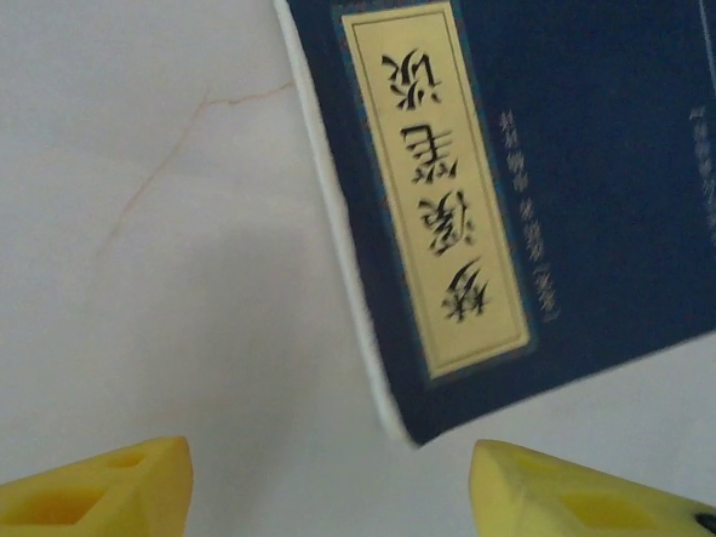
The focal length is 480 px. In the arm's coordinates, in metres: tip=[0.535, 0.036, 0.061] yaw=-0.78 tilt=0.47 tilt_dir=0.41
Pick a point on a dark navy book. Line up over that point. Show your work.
Dark navy book: pixel (546, 181)
Where the gripper would land: (306, 409)
Error right in the picture ≈ 0.066 m
Error up in the picture ≈ 0.064 m
Picture right, in the arm's axes = (cos(yaw), sin(yaw)) = (cos(-0.78), sin(-0.78)) = (0.711, -0.703)
Picture up, in the arm's axes = (-sin(yaw), cos(yaw)) = (0.703, 0.711)
Move = error right × picture right + error up × picture up = 0.066 × (0.711, -0.703) + 0.064 × (0.703, 0.711) = (0.092, -0.001) m
New position = tip + move = (0.535, 0.036) + (0.092, -0.001) = (0.627, 0.035) m
Length of the move = √(0.092² + (-0.001)²) = 0.092 m
Lined up to begin with (within 0.02 m)? 0.092 ≥ 0.02, so no
